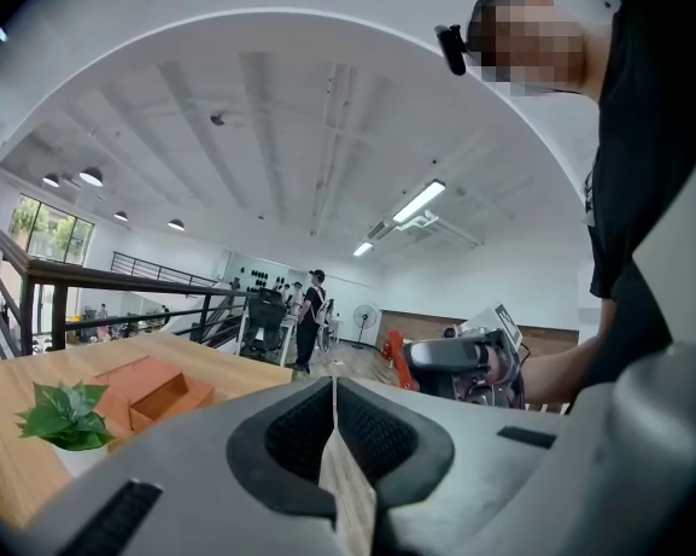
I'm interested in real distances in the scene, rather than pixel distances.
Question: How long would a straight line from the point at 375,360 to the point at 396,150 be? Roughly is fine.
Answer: Around 4.6 m.

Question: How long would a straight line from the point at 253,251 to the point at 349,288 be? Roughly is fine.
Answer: Around 3.5 m.

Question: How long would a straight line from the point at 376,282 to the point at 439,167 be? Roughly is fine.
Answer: Around 4.5 m.

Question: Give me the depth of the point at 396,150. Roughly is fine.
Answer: Around 2.4 m.

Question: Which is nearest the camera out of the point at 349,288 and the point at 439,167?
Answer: The point at 439,167.

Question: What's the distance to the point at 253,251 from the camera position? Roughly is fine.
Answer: Around 5.6 m.

